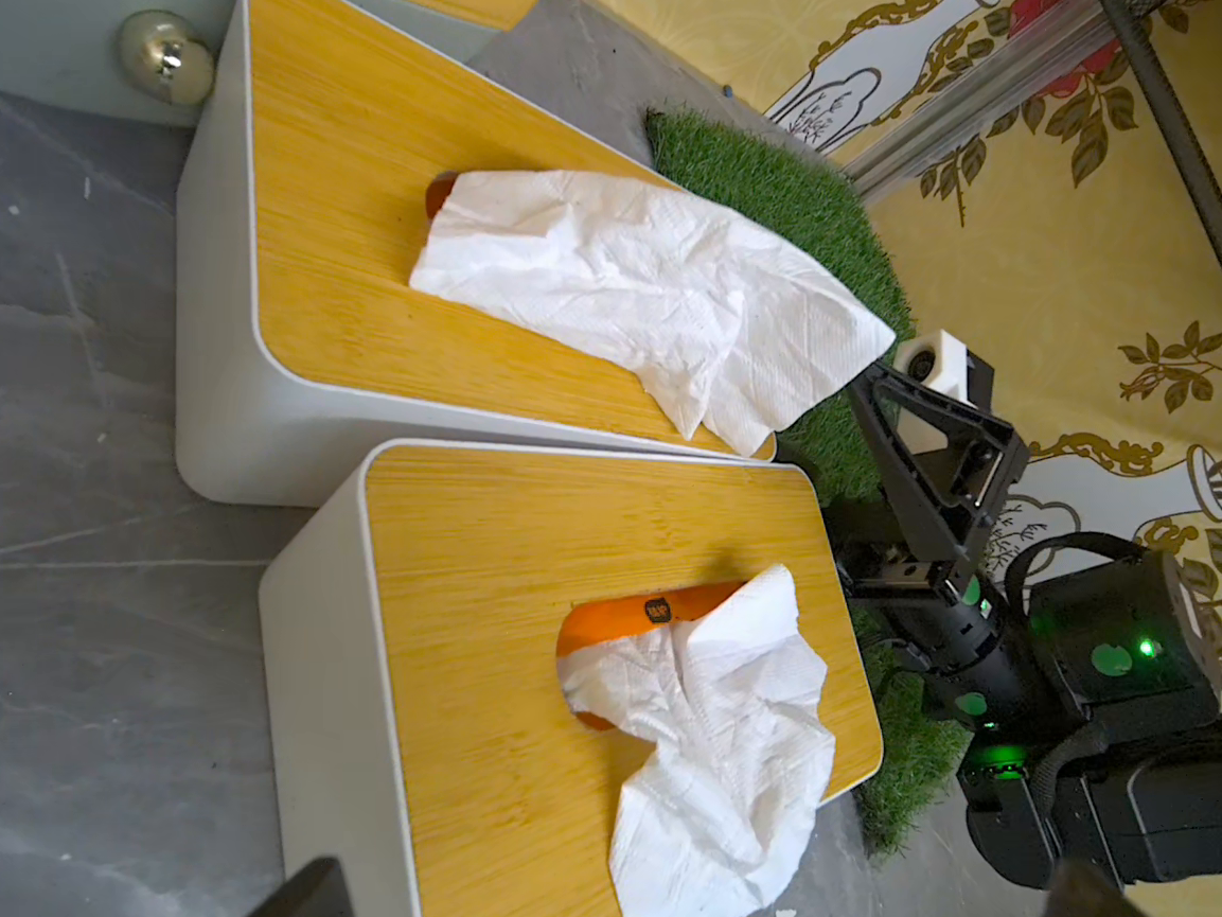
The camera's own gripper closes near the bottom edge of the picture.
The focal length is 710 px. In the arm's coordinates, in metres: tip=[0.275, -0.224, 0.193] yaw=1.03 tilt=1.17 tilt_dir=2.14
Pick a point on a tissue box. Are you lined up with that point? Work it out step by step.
Tissue box: pixel (444, 775)
Going straight down, the gripper lands at: (230, 908)
Offset right in the picture ≈ 0.011 m
Offset up in the picture ≈ 0.025 m
Picture right, in the arm's axes = (cos(yaw), sin(yaw)) = (cos(1.03), sin(1.03)) = (0.515, 0.857)
Picture up, in the arm's axes = (-sin(yaw), cos(yaw)) = (-0.857, 0.515)
Move = offset right × picture right + offset up × picture up = 0.011 × (0.515, 0.857) + 0.025 × (-0.857, 0.515) = (-0.016, 0.022) m
New position = tip + move = (0.275, -0.224) + (-0.016, 0.022) = (0.259, -0.202) m
Length of the move = √((-0.016)² + 0.022²) = 0.027 m
Lined up (within 0.02 m)? 0.027 ≥ 0.02, so no
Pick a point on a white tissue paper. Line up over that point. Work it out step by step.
White tissue paper: pixel (621, 267)
Going straight down, the gripper lands at: (230, 908)
Offset right in the picture ≈ 0.023 m
Offset up in the picture ≈ 0.160 m
Picture right, in the arm's axes = (cos(yaw), sin(yaw)) = (cos(1.03), sin(1.03)) = (0.515, 0.857)
Picture up, in the arm's axes = (-sin(yaw), cos(yaw)) = (-0.857, 0.515)
Move = offset right × picture right + offset up × picture up = 0.023 × (0.515, 0.857) + 0.160 × (-0.857, 0.515) = (-0.125, 0.102) m
New position = tip + move = (0.275, -0.224) + (-0.125, 0.102) = (0.150, -0.122) m
Length of the move = √((-0.125)² + 0.102²) = 0.161 m
Lined up to begin with (within 0.02 m)? 0.161 ≥ 0.02, so no
